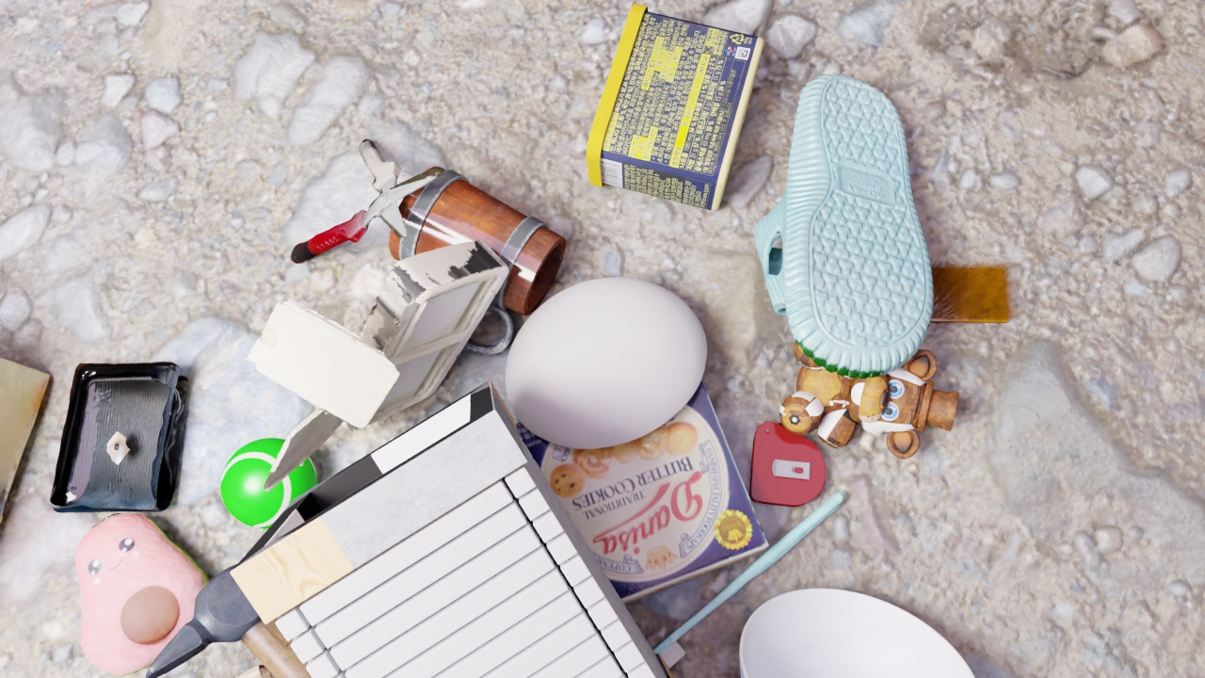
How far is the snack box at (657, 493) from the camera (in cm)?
61.3
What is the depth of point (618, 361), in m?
0.591
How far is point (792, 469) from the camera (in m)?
0.611
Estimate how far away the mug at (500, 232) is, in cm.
65.8
